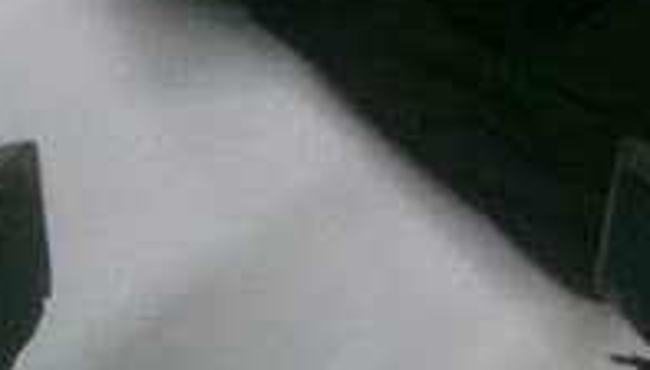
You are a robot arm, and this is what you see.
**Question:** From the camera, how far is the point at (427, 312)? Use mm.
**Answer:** 147 mm

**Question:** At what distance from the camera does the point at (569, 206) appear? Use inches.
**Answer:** 6.0 in

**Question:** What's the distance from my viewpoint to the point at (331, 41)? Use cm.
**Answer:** 17.0 cm

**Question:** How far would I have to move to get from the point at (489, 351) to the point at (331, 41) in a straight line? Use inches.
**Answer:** 3.0 in

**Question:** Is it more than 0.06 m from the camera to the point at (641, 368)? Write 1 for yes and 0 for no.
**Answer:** 1

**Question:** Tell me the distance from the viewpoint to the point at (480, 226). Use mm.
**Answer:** 159 mm

